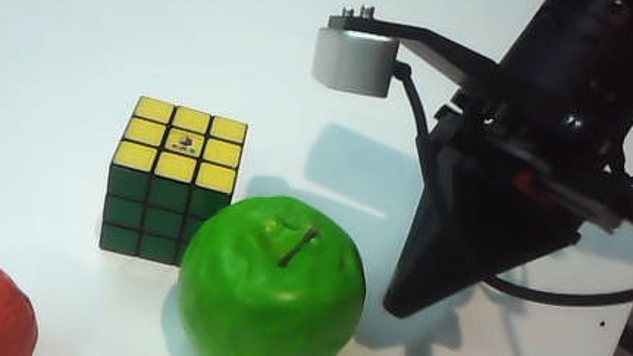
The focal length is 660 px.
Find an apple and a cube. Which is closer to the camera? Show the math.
Apple: at (270, 280), depth: about 25.3 cm
Cube: at (175, 161), depth: about 30.7 cm
Compare the depths: 25.3 < 30.7
Closer: apple
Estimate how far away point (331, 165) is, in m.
0.433
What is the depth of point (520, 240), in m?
0.272
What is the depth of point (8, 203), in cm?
33.8
